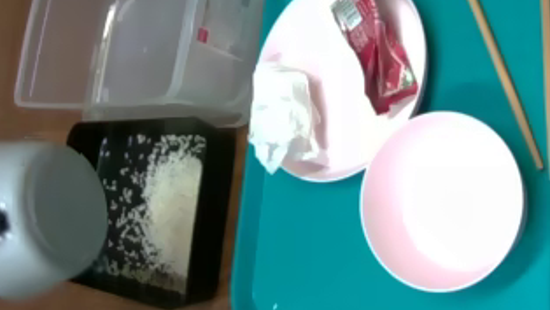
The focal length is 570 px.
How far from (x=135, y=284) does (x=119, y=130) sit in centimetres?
19.5

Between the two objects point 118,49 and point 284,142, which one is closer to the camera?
point 284,142

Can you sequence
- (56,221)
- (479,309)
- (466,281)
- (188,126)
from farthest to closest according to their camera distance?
(188,126), (56,221), (479,309), (466,281)

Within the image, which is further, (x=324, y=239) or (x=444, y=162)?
(x=324, y=239)

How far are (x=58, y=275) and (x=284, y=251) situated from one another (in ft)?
0.607

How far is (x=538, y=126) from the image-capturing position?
1.210ft

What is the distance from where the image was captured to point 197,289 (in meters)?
0.550

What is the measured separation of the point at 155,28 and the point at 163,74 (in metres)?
0.068

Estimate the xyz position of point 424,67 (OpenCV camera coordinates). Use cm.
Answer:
(11.4, -6.7, 42.0)

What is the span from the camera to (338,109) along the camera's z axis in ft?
1.611

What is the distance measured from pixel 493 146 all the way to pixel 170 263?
1.273 feet

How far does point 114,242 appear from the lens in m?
0.704

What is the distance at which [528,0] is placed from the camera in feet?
1.274

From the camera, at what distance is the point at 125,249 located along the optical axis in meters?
0.687

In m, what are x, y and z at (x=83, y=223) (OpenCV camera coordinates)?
(-0.137, 0.050, 0.439)

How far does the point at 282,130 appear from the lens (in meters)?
0.496

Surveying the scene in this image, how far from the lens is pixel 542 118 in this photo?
368 mm

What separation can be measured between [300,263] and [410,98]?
0.572ft

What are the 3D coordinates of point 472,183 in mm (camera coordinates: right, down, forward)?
(137, 20, 380)

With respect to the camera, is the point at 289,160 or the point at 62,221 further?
the point at 289,160

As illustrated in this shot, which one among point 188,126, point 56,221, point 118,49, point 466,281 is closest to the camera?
point 466,281

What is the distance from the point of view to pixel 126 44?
2.476 ft

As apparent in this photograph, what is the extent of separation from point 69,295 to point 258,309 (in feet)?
1.106
